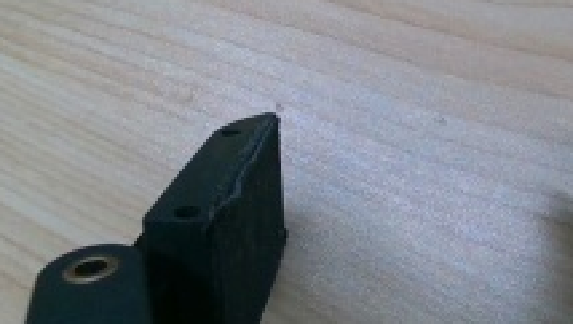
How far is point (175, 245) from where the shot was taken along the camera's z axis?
0.226 feet

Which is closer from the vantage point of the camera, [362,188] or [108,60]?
[362,188]

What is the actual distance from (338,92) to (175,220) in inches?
2.37

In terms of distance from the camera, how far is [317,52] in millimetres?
125

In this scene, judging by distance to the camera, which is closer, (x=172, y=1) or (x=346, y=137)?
(x=346, y=137)

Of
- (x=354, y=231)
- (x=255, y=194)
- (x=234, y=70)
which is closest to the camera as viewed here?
(x=255, y=194)

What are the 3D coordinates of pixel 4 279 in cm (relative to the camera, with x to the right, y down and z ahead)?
(-4.8, 2.0, 11.2)

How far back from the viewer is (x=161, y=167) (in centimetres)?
11.8

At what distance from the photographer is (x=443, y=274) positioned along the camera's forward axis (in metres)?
0.099

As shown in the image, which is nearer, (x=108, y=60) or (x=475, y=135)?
(x=475, y=135)

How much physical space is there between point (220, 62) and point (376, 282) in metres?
0.058

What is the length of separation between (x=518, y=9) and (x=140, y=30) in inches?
3.33

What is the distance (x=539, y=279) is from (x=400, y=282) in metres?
0.024

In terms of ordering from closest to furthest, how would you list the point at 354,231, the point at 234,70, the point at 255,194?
1. the point at 255,194
2. the point at 354,231
3. the point at 234,70

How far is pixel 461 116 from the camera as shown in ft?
0.370

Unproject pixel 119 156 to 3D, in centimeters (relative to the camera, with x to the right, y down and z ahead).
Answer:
(-3.2, -0.1, 12.0)

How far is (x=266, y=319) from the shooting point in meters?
0.101

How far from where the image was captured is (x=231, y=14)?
5.27 inches

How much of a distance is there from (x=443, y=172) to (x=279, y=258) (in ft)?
0.113

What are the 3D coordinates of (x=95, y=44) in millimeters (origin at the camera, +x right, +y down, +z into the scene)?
(-41, -26, 135)

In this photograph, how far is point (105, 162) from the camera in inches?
4.73

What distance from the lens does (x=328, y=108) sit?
0.119 metres
